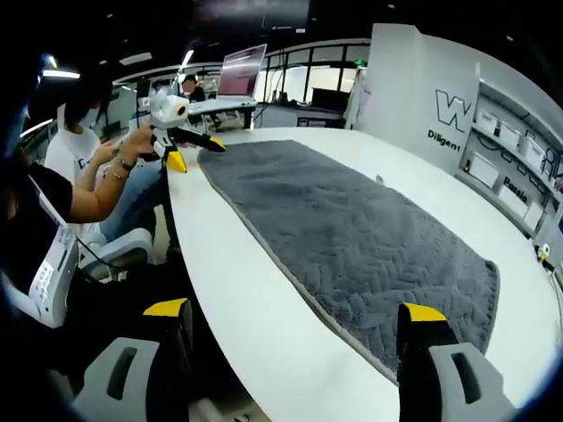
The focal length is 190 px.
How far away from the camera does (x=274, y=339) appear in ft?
0.429

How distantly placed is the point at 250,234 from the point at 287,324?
123mm

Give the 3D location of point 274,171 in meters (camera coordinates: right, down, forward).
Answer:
(-0.015, -0.080, 0.380)

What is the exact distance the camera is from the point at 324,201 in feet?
0.980

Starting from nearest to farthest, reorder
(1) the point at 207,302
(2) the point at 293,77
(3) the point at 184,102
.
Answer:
(1) the point at 207,302 → (3) the point at 184,102 → (2) the point at 293,77

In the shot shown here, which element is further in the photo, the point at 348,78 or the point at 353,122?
the point at 348,78

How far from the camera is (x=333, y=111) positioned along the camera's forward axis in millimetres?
2487

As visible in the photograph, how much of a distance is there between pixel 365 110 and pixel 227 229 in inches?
117.02

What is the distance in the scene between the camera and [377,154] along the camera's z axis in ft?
2.170

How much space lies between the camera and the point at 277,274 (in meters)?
0.189

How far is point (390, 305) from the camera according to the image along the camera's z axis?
146 mm

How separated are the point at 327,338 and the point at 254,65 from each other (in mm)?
782

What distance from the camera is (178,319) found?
0.238ft

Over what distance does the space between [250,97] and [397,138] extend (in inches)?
98.42

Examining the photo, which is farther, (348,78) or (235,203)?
(348,78)

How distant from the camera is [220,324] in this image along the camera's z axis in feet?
0.449

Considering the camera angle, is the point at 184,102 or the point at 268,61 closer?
the point at 184,102

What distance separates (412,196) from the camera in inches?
14.93

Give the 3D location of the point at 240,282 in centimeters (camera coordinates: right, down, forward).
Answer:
(-4.2, 7.1, 17.6)

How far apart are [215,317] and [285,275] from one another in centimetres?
8.3

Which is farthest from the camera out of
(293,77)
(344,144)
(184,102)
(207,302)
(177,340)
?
(293,77)

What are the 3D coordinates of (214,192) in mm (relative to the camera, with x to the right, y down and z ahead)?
(-116, -33, 314)

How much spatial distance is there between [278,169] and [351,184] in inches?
6.08
